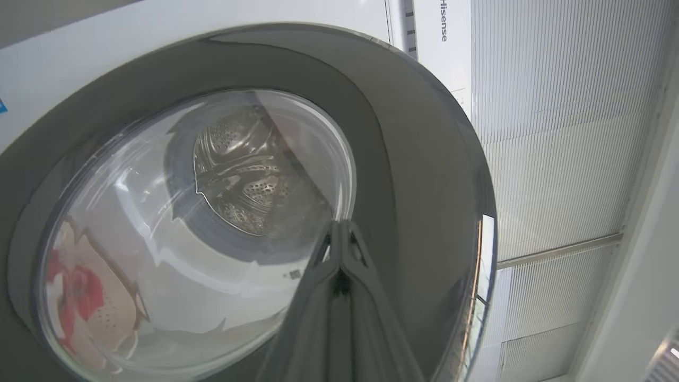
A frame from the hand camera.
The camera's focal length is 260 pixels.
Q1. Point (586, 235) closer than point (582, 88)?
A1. No.

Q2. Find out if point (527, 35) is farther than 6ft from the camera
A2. No.

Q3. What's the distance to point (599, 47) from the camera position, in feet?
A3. Approx. 4.0ft.

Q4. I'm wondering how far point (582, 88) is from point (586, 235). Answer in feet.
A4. Approx. 3.1ft.

